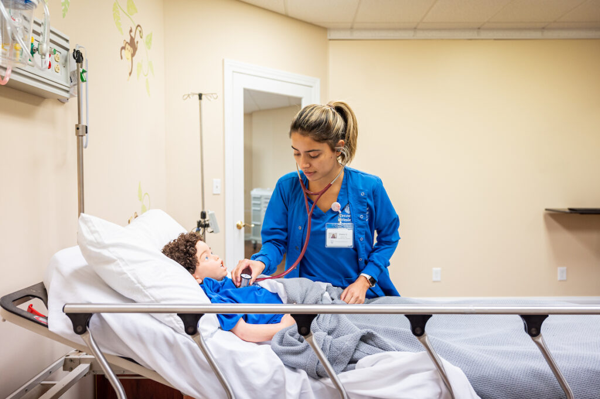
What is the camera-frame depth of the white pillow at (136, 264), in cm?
88.9
